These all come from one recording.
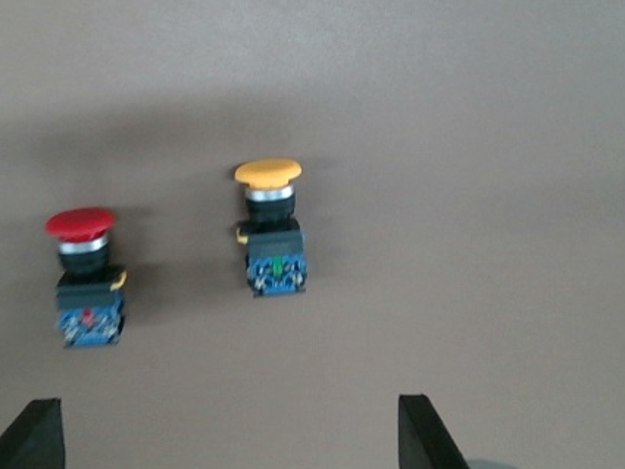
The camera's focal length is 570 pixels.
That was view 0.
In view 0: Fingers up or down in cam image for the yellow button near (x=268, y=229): up
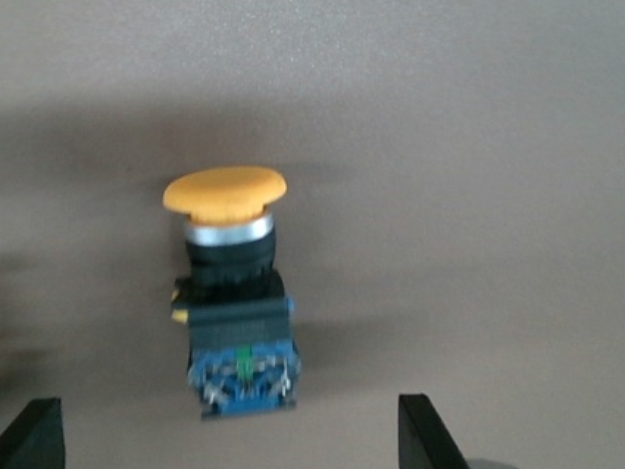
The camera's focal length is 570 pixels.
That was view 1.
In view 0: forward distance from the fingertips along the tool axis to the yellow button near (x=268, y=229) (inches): 7.1
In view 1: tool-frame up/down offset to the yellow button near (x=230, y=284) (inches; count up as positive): 1.1
